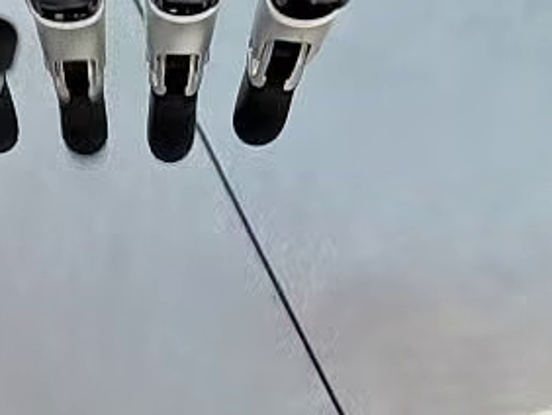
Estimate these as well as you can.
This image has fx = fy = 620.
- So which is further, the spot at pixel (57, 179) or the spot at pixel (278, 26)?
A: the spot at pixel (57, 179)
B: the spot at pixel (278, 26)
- A
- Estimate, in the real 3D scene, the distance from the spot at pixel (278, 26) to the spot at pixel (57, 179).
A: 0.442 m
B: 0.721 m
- A
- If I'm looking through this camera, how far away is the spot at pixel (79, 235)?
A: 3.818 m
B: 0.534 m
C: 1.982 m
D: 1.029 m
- B
